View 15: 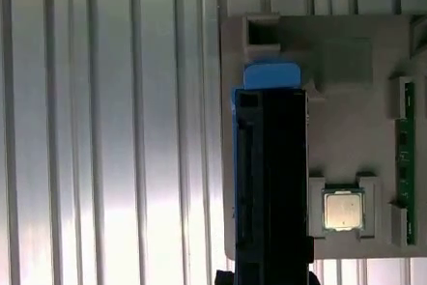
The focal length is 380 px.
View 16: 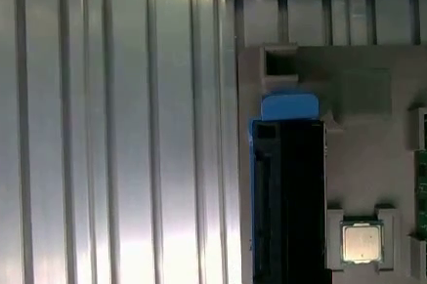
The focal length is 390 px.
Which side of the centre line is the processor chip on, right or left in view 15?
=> Right
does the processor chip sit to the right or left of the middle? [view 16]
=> Right
